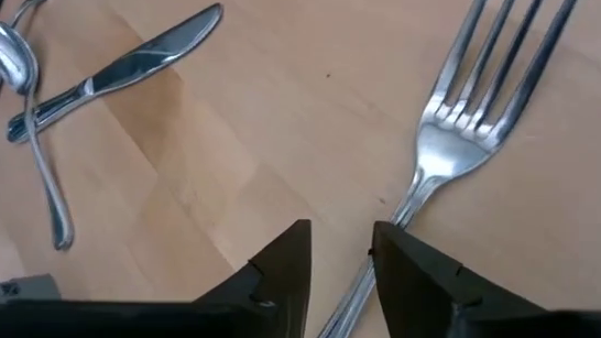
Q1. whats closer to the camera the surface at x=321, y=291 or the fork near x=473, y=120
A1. fork near x=473, y=120

